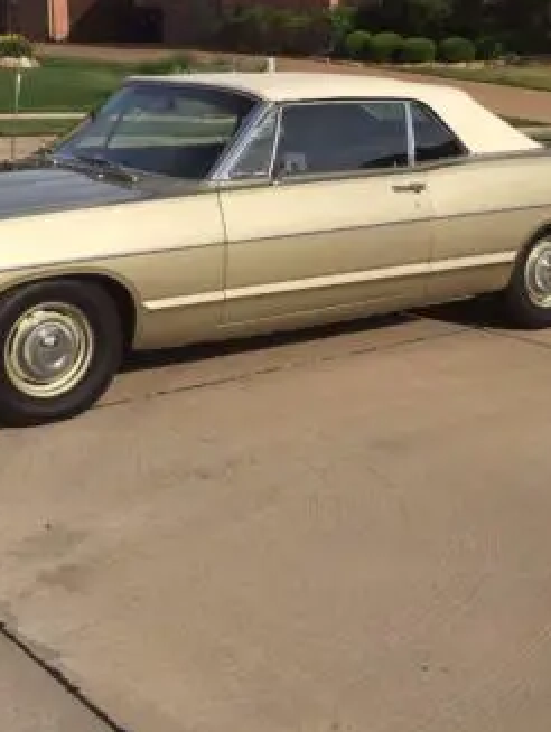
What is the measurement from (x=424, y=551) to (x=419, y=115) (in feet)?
9.72

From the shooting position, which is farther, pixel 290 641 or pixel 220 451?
pixel 220 451

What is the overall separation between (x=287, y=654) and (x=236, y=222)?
242 cm

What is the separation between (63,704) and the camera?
3186 mm

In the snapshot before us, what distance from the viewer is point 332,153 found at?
234 inches

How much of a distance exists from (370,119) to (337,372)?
4.12ft

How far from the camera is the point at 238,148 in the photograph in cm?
562

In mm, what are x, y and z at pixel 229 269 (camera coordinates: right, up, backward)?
(-196, 410, -5444)

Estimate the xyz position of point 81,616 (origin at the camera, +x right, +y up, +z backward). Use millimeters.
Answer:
(-536, -690, -3614)

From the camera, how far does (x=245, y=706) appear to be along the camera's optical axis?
3.21 metres

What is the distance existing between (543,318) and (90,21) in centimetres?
3502

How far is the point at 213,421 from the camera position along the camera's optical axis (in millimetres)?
5234

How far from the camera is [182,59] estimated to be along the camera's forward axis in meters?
29.6

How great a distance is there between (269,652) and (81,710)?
0.54 m

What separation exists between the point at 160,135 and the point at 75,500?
84.6 inches

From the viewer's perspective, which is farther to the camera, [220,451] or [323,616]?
[220,451]

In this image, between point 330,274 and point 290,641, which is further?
point 330,274

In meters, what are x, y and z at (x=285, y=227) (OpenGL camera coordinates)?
(0.04, 0.61, -5.59)

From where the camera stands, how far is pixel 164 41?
3851 centimetres

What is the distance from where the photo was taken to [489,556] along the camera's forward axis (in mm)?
4027

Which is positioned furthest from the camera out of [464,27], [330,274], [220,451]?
[464,27]

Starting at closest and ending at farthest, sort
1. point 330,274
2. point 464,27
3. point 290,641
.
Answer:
point 290,641
point 330,274
point 464,27

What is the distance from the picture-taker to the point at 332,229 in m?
5.76
